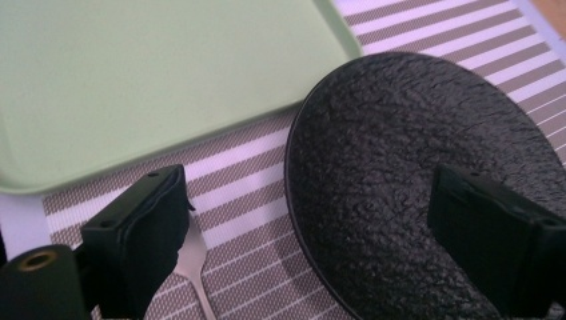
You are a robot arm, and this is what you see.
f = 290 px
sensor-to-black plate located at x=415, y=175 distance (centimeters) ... 21
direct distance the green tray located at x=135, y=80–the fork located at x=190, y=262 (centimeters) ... 13
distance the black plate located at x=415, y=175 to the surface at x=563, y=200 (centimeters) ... 10
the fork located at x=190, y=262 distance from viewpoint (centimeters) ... 17
